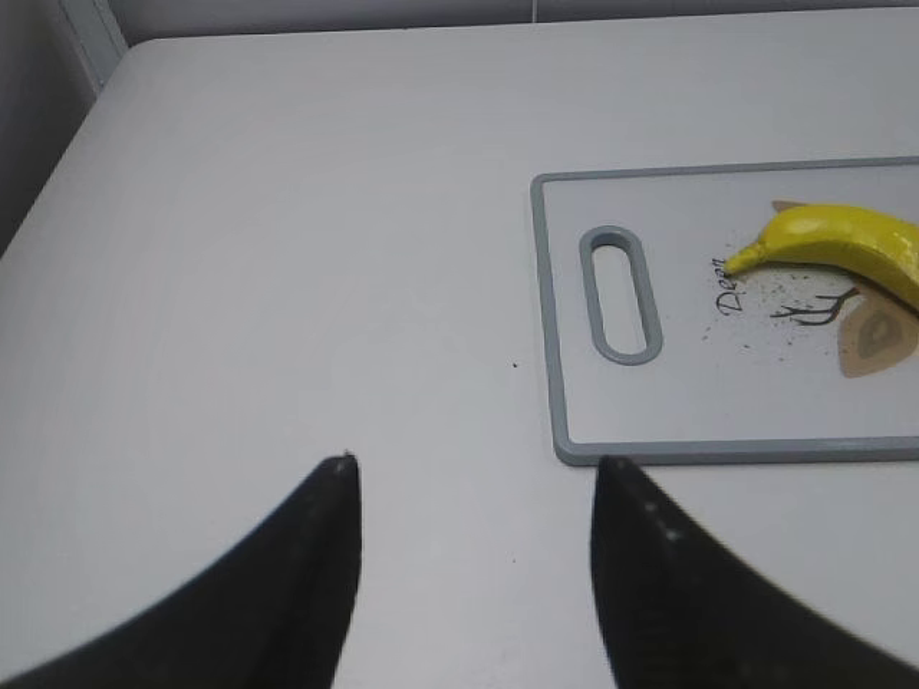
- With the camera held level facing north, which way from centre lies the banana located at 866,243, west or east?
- East.
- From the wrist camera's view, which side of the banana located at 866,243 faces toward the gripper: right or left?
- Left.
